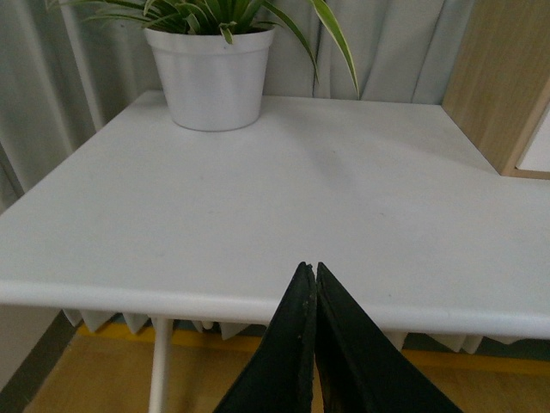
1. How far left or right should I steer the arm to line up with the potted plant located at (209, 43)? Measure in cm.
My estimate is 9.0 centimetres to the left.
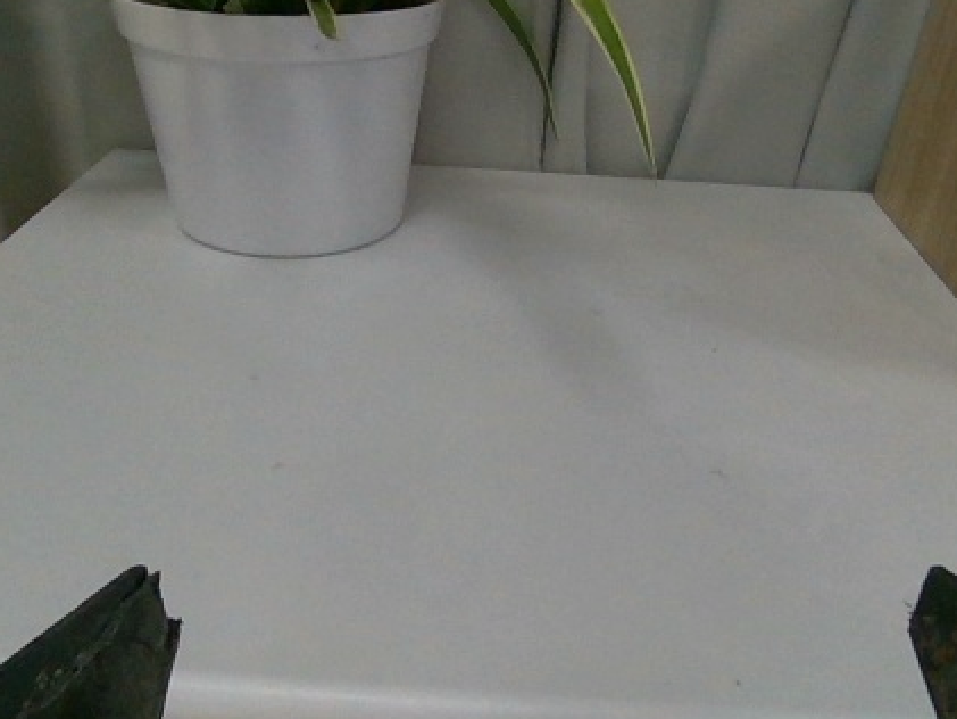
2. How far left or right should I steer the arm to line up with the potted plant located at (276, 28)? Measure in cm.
My estimate is 9.0 centimetres to the left.
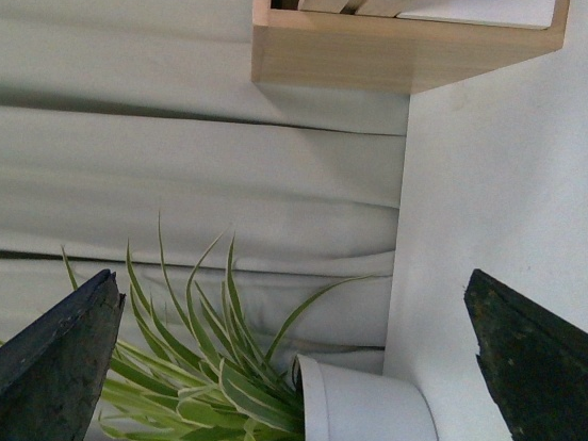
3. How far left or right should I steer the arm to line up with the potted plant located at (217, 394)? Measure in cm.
My estimate is 3.7 centimetres to the left.
